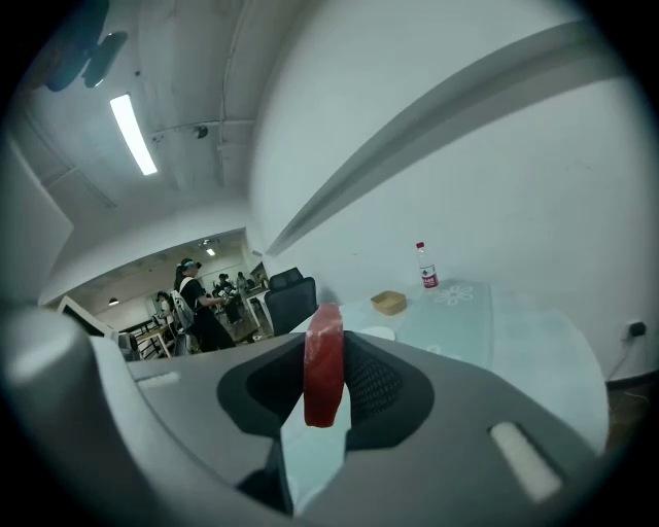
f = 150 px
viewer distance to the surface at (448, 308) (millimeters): 447
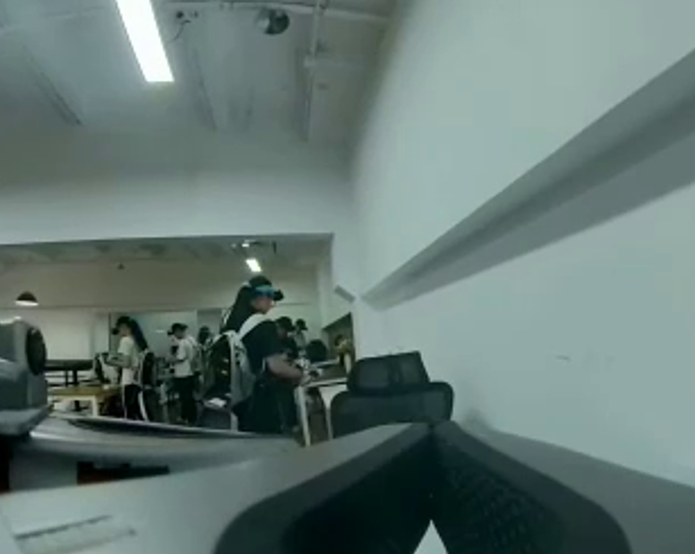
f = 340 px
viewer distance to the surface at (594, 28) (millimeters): 474
